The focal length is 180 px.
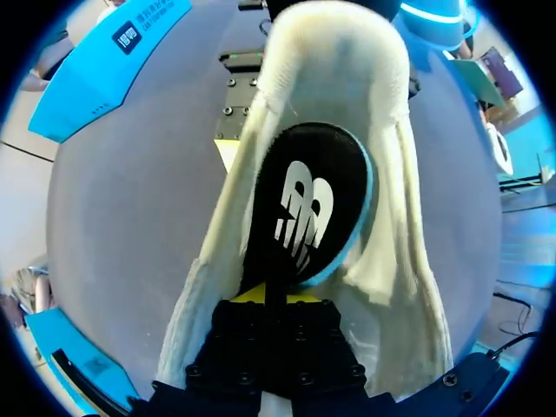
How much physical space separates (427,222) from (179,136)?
0.851 feet

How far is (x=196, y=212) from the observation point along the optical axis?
144 millimetres

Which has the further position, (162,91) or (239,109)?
(162,91)

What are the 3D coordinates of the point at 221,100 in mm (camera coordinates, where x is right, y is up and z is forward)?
(-55, 112, 153)

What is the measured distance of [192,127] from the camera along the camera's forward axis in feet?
0.496

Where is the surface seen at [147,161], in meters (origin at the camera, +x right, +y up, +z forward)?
(-0.134, 0.053, 0.151)

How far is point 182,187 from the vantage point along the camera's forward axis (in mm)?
147

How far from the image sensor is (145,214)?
0.146 m

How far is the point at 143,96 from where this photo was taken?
0.524ft

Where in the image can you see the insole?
(305, 203)

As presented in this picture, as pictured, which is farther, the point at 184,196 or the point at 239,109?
the point at 184,196

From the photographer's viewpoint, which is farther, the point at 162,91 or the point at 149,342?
the point at 162,91

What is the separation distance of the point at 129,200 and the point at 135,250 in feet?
0.175

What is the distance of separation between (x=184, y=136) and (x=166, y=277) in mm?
134

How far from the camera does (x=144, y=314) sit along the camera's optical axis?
0.452 ft

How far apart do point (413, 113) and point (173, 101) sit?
0.277 metres

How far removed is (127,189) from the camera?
14.9 centimetres

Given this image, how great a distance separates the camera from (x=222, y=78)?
0.155m
